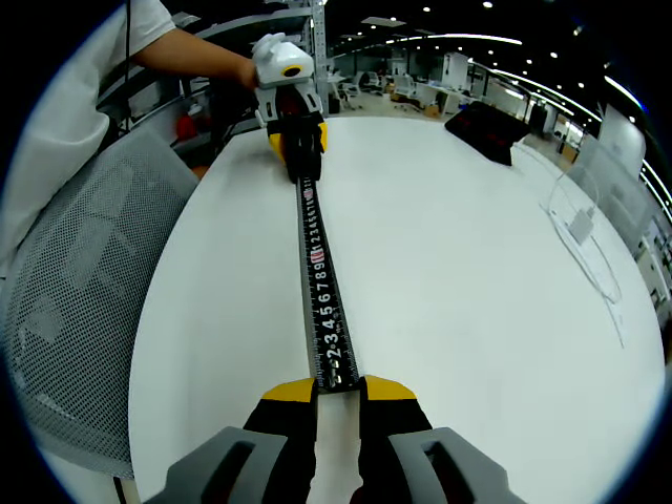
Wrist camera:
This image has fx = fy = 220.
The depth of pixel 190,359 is 13 centimetres.
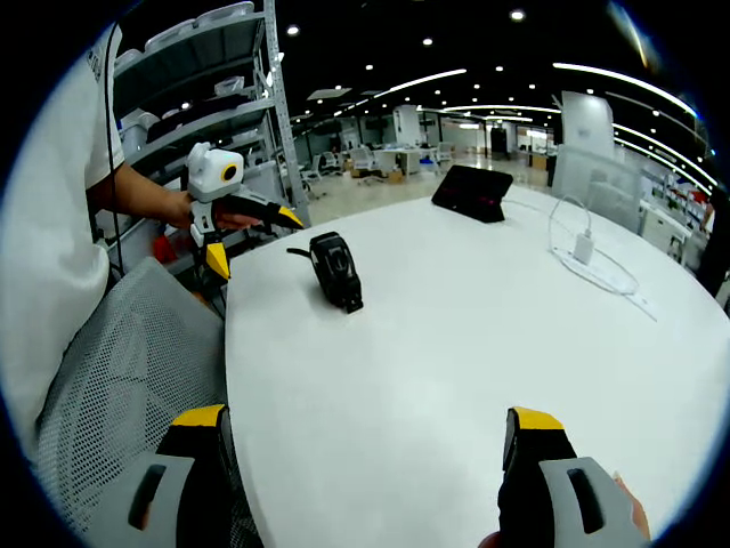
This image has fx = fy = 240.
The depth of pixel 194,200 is 26 centimetres.
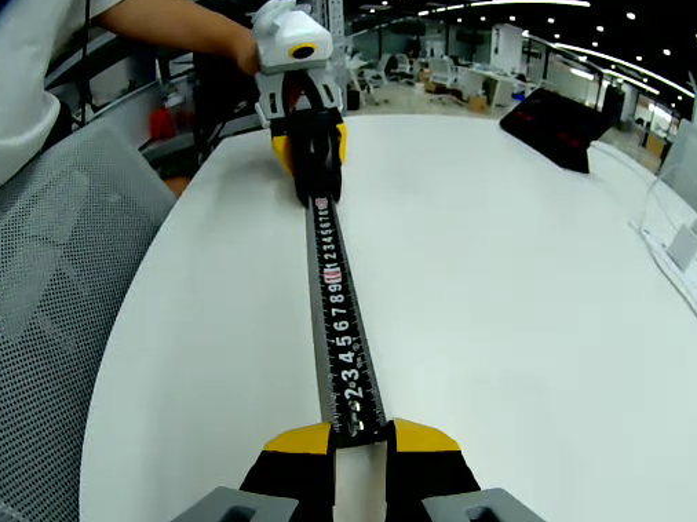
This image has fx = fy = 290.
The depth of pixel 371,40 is 427 centimetres.
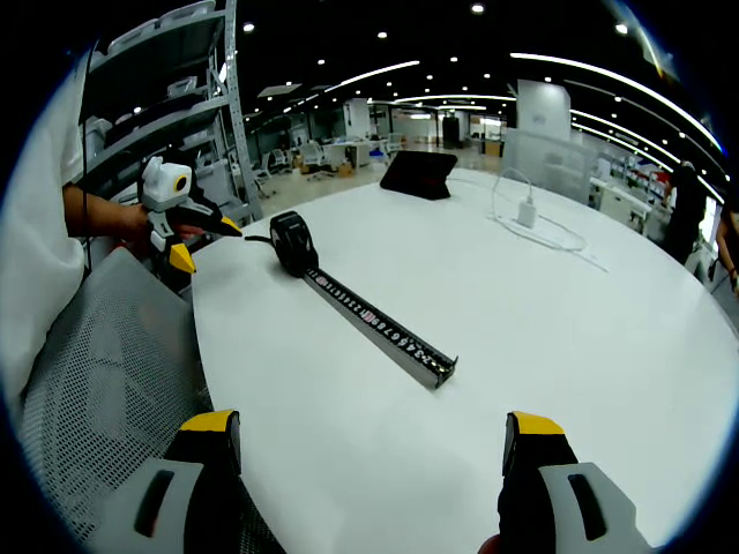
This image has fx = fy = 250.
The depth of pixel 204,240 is 81 centimetres.
